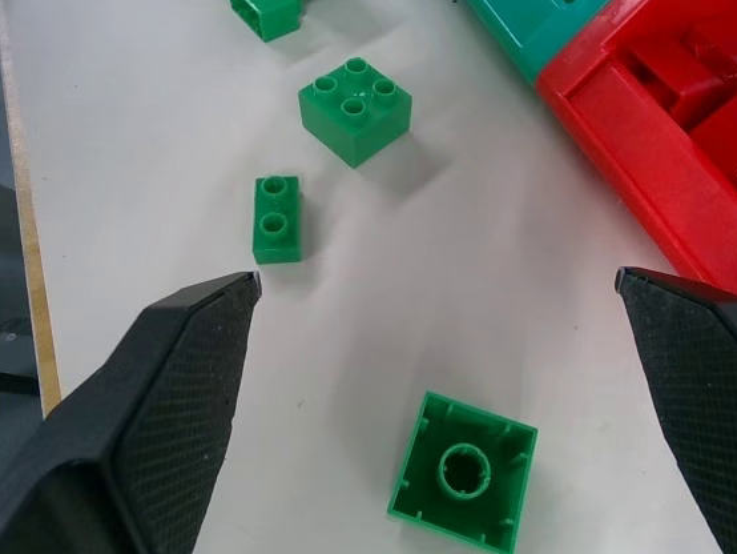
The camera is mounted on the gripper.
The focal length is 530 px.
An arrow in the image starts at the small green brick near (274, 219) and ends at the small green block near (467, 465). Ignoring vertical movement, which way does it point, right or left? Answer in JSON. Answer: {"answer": "right"}
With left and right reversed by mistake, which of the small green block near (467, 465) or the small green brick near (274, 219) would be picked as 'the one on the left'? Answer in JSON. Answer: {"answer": "the small green block"}
